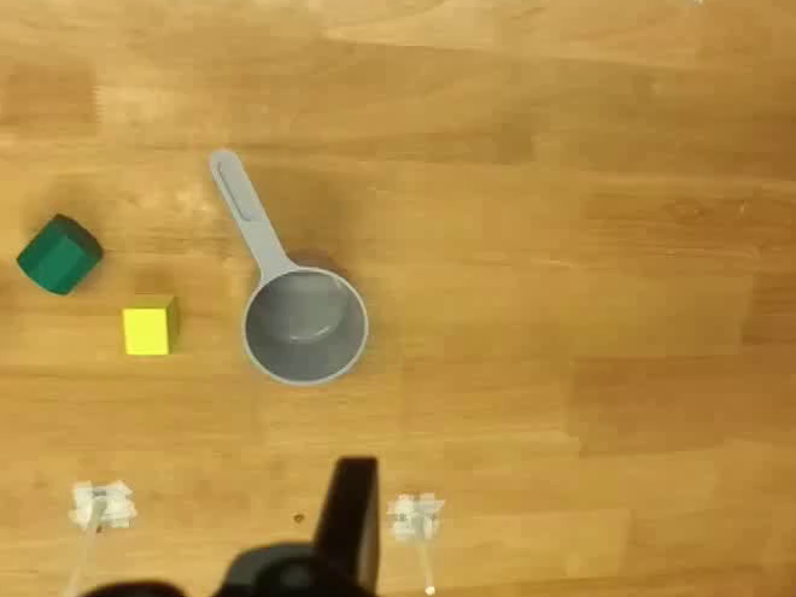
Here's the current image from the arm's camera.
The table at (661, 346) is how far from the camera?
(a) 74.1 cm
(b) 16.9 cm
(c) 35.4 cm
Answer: a
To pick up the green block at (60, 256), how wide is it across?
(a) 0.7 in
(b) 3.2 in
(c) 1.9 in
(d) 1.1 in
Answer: c
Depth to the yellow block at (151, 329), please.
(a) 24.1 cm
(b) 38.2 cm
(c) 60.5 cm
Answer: c
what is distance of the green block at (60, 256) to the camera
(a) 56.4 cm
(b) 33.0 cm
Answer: a
